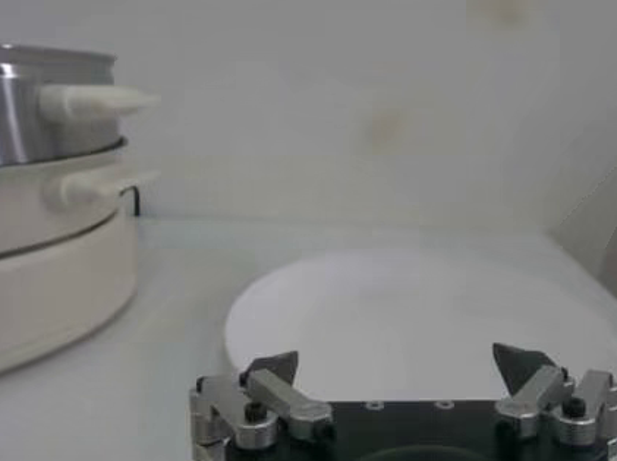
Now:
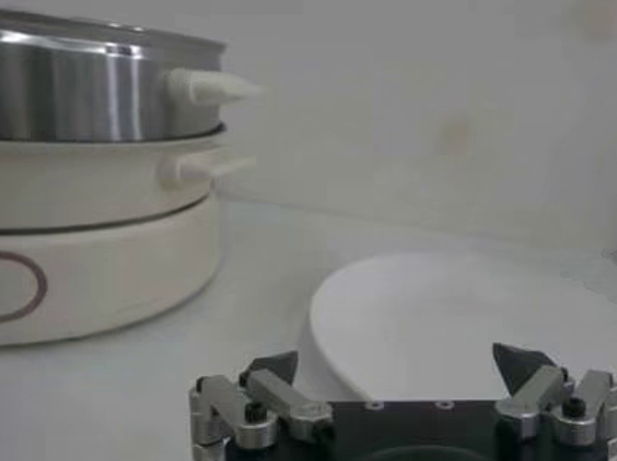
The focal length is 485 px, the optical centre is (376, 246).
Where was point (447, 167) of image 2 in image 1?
[379, 162]
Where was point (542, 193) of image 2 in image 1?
[476, 179]
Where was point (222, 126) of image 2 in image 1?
[122, 140]
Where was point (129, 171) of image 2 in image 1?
[11, 197]
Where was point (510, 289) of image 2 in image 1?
[444, 277]
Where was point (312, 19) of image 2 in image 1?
[224, 24]
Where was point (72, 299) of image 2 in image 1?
out of view
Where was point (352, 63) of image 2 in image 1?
[270, 66]
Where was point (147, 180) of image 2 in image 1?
[34, 205]
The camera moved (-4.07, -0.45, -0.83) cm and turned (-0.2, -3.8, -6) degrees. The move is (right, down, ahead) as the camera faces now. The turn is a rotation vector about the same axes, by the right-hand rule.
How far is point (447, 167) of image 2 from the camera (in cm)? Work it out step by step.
Match in image 1: (379, 162)
Lens distortion: small
With the camera's turn undone = (379, 162) rotated by (0.2, 3.8, 6) degrees = (420, 162)
Disparity in x = 420 - 447 = -27 px
Pixels from centre = 420 - 376 = 44 px
Depth = (focal length * move right - pixels from centre * move ahead) / disparity = (485 * (-4.07) - 44 * (-0.83)) / (-27) = (-1973.95 - (-36.52)) / (-27) = -1937.43 / (-27) = 71.8 cm
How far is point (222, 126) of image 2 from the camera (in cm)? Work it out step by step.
Match in image 1: (122, 140)
Lens distortion: small
With the camera's turn undone = (122, 140) rotated by (0.2, 3.8, 6) degrees = (173, 118)
Disparity in x = 173 - 222 = -49 px
Pixels from centre = 173 - 376 = -203 px
Depth = (focal length * move right - pixels from centre * move ahead) / disparity = (485 * (-4.07) - (-203) * (-0.83)) / (-49) = (-1973.95 - 168.49) / (-49) = -2142.44 / (-49) = 43.7 cm
